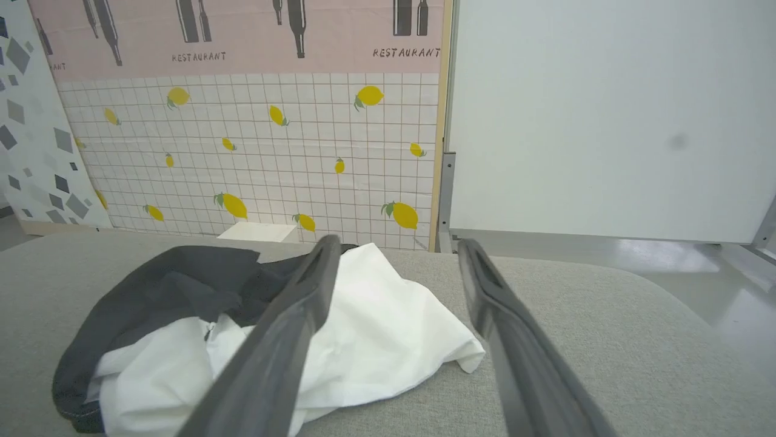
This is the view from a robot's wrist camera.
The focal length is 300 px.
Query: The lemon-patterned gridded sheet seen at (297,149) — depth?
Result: Roughly 0.921m.
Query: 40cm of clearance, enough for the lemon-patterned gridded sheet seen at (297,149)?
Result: No.
